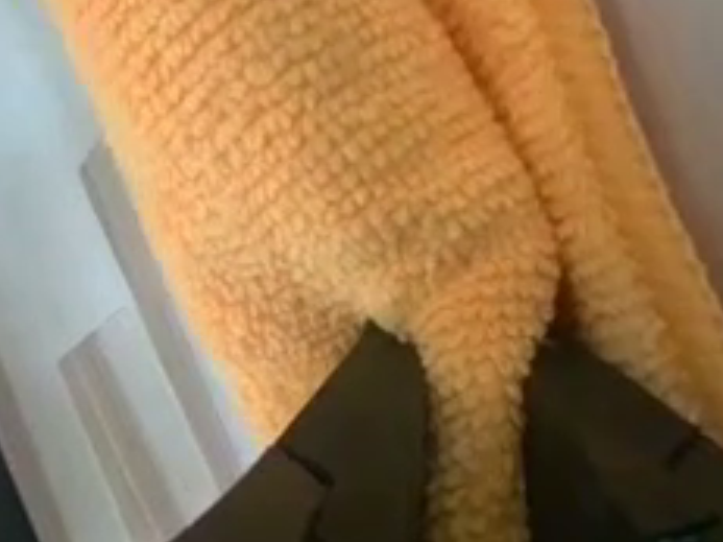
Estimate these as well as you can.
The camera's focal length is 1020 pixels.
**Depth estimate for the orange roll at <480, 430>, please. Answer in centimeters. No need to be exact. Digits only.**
9

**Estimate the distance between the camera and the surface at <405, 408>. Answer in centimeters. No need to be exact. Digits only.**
8

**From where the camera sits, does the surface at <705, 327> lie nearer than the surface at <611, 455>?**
no

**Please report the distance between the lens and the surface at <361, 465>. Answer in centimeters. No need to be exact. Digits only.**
7

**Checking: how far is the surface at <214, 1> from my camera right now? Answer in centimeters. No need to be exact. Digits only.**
10

